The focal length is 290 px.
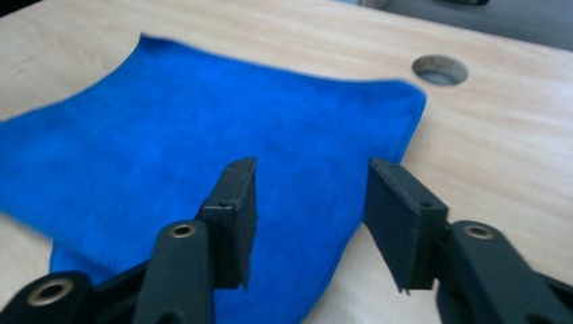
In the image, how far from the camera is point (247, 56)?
0.310m

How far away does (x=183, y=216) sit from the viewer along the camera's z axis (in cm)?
19.2

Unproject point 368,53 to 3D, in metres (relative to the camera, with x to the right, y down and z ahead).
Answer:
(0.085, -0.112, 0.298)

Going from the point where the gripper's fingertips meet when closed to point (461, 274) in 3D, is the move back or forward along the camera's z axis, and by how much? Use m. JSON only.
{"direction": "back", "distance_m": 0.054}

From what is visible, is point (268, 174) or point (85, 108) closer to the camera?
point (268, 174)

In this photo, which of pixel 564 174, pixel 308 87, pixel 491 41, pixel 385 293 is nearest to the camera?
pixel 385 293

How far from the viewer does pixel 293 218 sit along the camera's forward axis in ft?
0.618

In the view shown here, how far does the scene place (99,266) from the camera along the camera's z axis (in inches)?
6.88

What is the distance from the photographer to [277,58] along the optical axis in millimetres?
303

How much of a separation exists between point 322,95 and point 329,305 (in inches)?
6.67

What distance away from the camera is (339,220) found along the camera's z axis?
185 millimetres

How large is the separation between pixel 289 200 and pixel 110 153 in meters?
0.150

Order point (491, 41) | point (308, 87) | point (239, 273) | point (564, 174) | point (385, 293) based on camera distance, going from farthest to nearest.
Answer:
point (491, 41) > point (308, 87) > point (564, 174) > point (385, 293) > point (239, 273)

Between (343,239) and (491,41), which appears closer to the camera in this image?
(343,239)

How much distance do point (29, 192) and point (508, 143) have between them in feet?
1.164

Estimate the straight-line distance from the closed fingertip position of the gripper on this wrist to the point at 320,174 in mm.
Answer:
96

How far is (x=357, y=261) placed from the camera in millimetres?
170

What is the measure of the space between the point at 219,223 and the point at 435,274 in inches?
2.14

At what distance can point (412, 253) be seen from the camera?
0.073 metres

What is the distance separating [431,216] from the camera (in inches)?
2.75

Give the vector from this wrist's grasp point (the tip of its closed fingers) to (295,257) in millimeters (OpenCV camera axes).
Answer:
(-3, 48, 60)

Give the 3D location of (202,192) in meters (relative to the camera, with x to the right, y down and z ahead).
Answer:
(-0.058, 0.021, 0.204)

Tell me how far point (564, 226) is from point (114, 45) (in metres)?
0.444

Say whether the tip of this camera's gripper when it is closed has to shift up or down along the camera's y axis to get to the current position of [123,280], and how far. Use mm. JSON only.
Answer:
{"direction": "down", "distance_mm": 17}

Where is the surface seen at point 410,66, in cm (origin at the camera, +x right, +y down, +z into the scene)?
(12.0, -9.2, 28.0)

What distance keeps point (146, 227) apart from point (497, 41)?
14.38 inches

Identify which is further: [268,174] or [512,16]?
[512,16]
